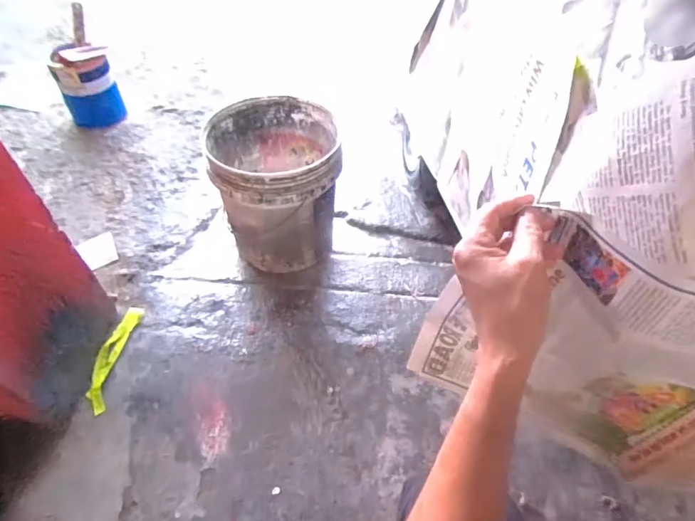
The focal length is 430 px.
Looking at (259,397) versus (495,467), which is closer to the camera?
(495,467)

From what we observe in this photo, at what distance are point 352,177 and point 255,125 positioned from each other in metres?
0.37

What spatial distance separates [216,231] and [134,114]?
0.56 meters

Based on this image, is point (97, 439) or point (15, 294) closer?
point (15, 294)

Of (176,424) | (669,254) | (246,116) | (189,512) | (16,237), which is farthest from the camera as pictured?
(246,116)

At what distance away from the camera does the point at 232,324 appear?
36.18 inches

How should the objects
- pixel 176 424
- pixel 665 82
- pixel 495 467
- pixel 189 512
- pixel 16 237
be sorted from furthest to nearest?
pixel 176 424
pixel 189 512
pixel 16 237
pixel 495 467
pixel 665 82

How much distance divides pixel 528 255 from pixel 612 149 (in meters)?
0.10

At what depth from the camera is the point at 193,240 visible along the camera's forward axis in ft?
3.55

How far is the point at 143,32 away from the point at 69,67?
1.880 ft

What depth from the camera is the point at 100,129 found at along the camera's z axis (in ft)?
4.21

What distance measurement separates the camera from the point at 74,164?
3.927ft

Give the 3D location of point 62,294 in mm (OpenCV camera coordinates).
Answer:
(-487, 58, 729)

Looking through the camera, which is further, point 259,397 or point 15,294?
point 259,397

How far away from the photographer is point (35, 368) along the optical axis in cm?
69.1

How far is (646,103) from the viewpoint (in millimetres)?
280

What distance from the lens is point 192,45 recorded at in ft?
5.17

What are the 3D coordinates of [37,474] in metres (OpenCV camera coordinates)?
(-0.511, 0.353, 0.704)

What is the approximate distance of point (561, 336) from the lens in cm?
40.4

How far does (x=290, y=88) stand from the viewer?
1.47m

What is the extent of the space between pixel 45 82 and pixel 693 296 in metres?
2.02

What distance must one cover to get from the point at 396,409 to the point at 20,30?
1.82 m

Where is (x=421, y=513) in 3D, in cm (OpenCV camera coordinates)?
(5.7, 19.4, 32.7)
